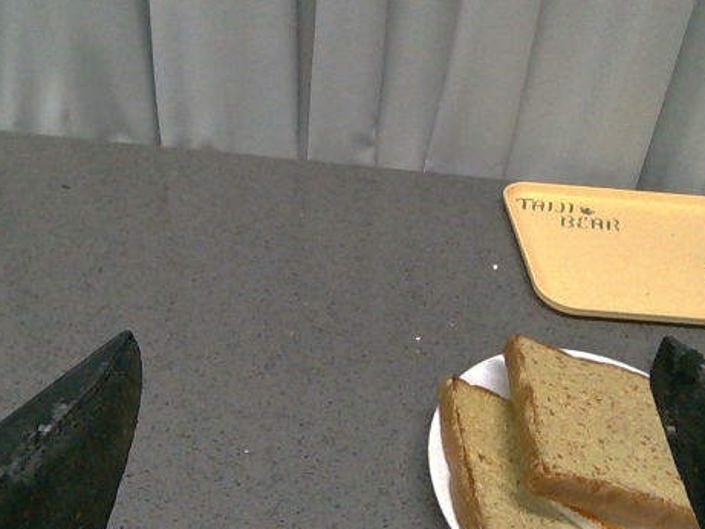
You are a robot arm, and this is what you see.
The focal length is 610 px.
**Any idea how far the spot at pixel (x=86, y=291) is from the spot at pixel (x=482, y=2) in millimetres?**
473 mm

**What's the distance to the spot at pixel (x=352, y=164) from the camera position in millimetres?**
754 mm

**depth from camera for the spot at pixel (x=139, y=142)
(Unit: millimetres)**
769 mm

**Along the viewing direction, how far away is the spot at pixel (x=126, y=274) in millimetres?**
539 mm

